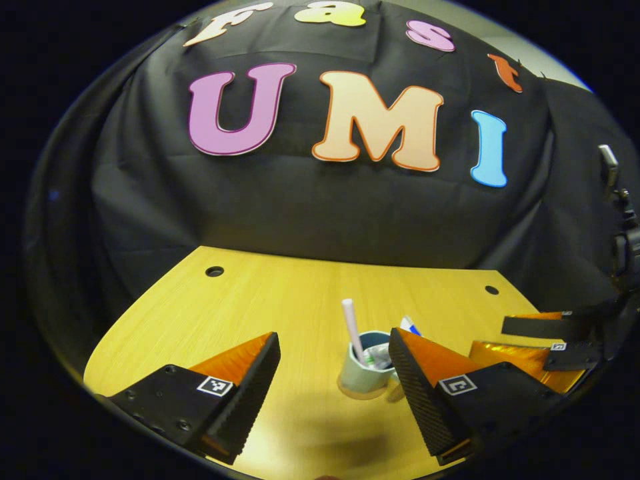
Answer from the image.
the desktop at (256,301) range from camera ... 45.7 centimeters
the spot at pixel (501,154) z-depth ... 45.6 centimeters
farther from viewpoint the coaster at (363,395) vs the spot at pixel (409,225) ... the spot at pixel (409,225)
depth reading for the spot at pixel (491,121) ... 41.5 centimeters
